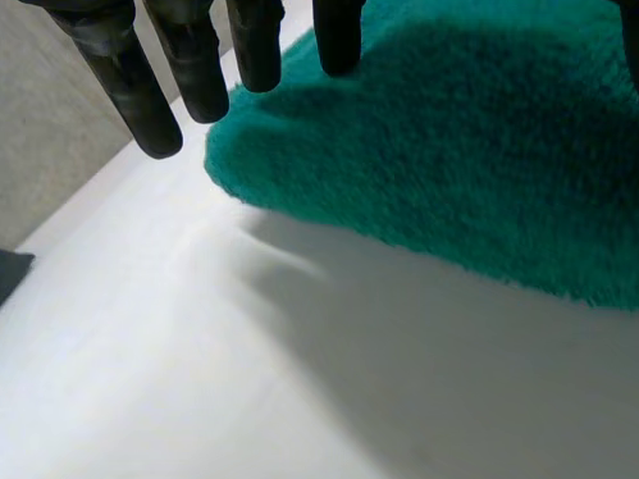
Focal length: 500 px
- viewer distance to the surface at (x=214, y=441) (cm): 16.3
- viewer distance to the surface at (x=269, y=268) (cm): 21.8
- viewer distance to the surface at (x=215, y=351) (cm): 19.5
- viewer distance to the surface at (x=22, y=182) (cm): 59.2
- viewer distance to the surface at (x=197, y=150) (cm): 40.2
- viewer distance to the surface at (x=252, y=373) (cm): 17.5
